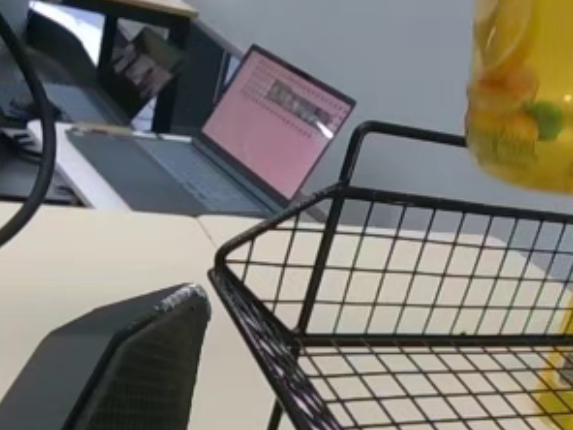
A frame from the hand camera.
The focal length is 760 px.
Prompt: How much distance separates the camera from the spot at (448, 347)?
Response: 27.8 cm

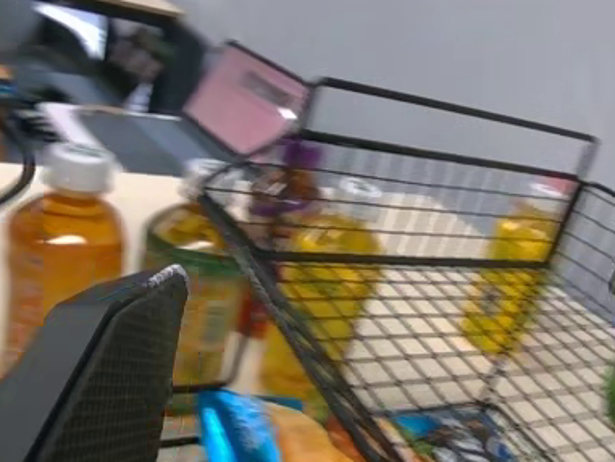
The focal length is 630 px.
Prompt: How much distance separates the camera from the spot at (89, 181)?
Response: 32.2 cm

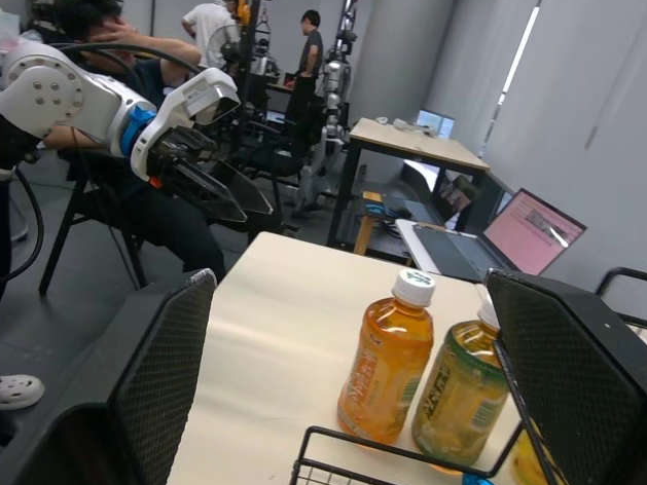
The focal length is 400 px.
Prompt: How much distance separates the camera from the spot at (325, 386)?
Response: 40.7 cm

